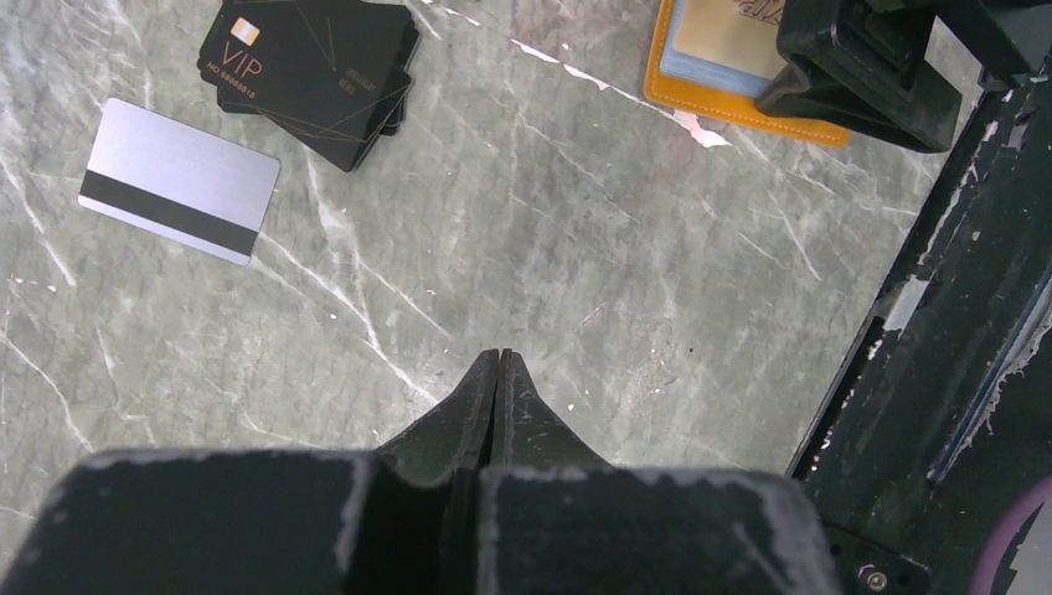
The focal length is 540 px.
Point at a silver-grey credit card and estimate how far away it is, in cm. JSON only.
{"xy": [180, 182], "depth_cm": 25.4}
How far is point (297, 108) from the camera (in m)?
0.246
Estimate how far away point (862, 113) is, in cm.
20.3
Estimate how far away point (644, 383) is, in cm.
27.0
